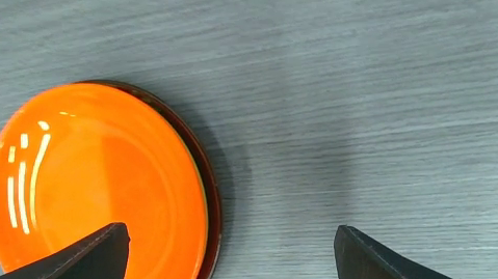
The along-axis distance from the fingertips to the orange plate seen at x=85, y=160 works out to 9.0 cm.
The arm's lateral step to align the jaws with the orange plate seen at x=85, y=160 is 9.0 cm to the left.
